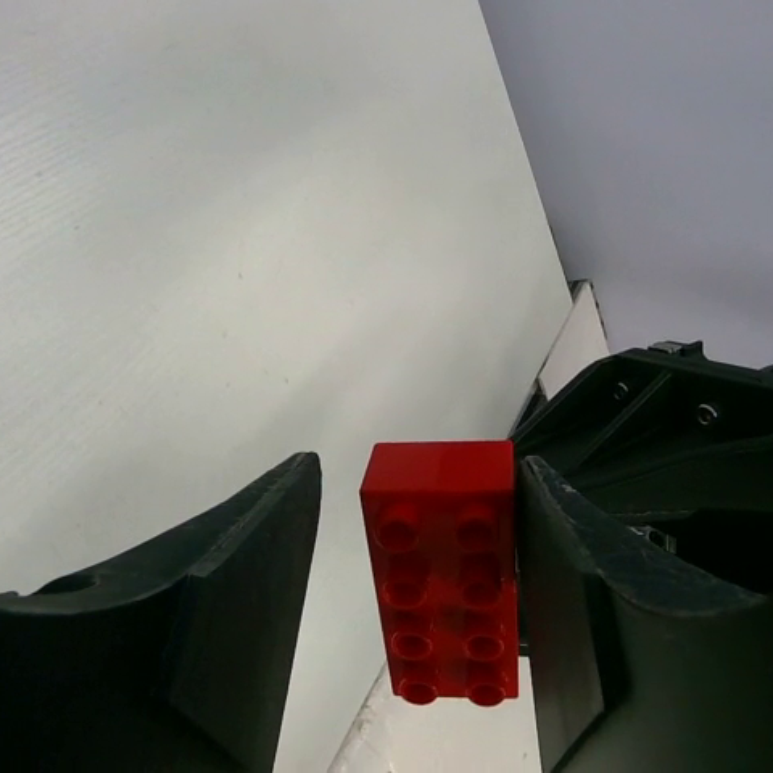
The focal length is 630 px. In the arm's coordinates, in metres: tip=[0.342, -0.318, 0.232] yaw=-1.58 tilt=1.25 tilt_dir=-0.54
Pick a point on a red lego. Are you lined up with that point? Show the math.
Red lego: at (437, 500)
Where the gripper would land if it went straight down: (18, 456)
Gap right in the image ≈ -0.015 m (measured parallel to the ground, though from here the point appears right of the landing spot)
Gap up in the image ≈ -0.005 m
Image right, in the arm's axes = (cos(yaw), sin(yaw)) = (cos(-1.58), sin(-1.58)) = (-0.009, -1.000)
Image up, in the arm's axes = (-sin(yaw), cos(yaw)) = (1.000, -0.009)
Move = gap right * image right + gap up * image up = -0.015 * (-0.009, -1.000) + (-0.005) * (1.000, -0.009) = (-0.005, 0.015) m
New position = tip + move = (0.342, -0.318) + (-0.005, 0.015) = (0.337, -0.303) m
Distance to move = sqrt((-0.005)^2 + 0.015^2) = 0.016 m
Lined up (within 0.02 m)? 0.016 < 0.02, so yes
